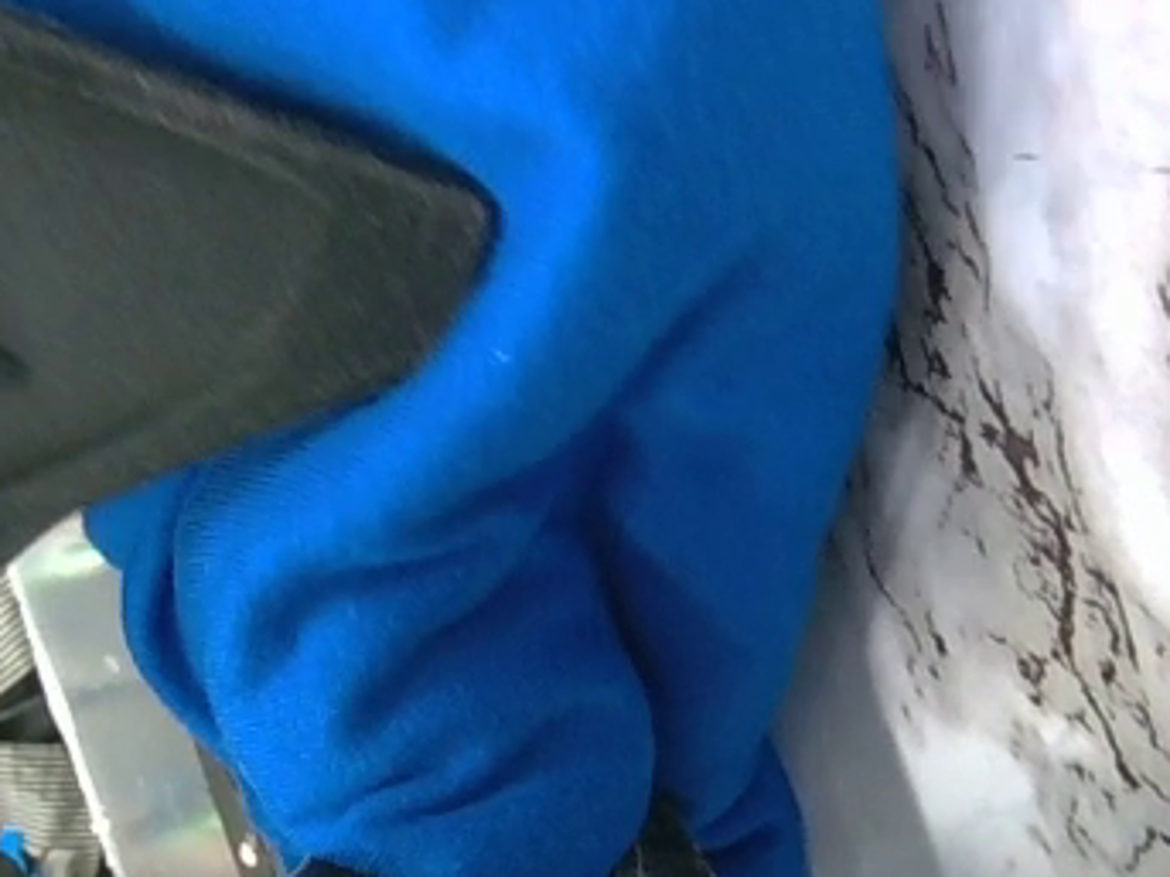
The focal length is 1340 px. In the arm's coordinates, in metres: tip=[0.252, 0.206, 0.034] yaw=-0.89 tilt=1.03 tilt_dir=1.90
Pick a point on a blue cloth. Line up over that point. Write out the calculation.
Blue cloth: at (475, 615)
Spot straight below the gripper: (704, 733)
Gap right in the picture: about 0.017 m (as if seen from straight overhead; perspective puts the point's pixel left of the landing spot)
Gap up in the picture: about 0.038 m
Picture right, in the arm's axes = (cos(yaw), sin(yaw)) = (cos(-0.89), sin(-0.89)) = (0.629, -0.777)
Picture up, in the arm's axes = (-sin(yaw), cos(yaw)) = (0.777, 0.629)
Move = gap right * picture right + gap up * picture up = 0.017 * (0.629, -0.777) + 0.038 * (0.777, 0.629) = (0.040, 0.011) m
Target = tip + move = (0.252, 0.206) + (0.040, 0.011) = (0.292, 0.217) m
Distance to move = sqrt(0.040^2 + 0.011^2) = 0.041 m
Lined up before moving (within 0.02 m)? 0.041 >= 0.02, so no
